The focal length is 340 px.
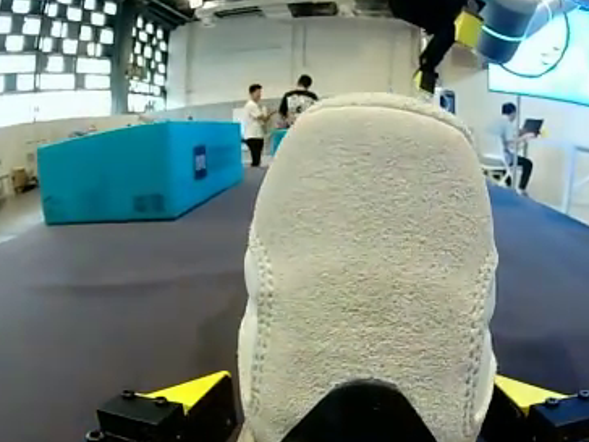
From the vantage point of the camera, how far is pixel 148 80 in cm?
603.8

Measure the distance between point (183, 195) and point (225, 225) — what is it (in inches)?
4.51

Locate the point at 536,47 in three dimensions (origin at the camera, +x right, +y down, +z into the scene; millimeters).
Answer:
(1332, -1066, 1436)

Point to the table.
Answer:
(39, 323)

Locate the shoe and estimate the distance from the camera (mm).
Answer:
(369,259), 58 mm

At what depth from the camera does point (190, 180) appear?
0.519 metres

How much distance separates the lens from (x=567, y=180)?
2591 mm

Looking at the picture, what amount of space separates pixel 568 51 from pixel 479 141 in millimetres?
2458

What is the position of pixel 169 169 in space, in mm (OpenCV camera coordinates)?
(-179, -74, 459)

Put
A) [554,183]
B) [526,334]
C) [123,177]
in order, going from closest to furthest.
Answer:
[526,334]
[123,177]
[554,183]

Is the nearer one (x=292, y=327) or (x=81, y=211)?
(x=292, y=327)

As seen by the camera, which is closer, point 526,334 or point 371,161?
point 371,161

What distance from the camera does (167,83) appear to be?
6.590 meters

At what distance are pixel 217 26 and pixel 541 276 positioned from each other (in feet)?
24.624

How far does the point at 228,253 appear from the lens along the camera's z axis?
1.095 ft

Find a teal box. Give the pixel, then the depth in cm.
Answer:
(143, 170), 46.2 cm

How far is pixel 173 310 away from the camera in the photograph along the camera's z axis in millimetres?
227

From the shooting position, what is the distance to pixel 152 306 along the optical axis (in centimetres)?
23.3

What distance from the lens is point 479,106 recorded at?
3.915 m

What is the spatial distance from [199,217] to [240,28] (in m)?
7.050
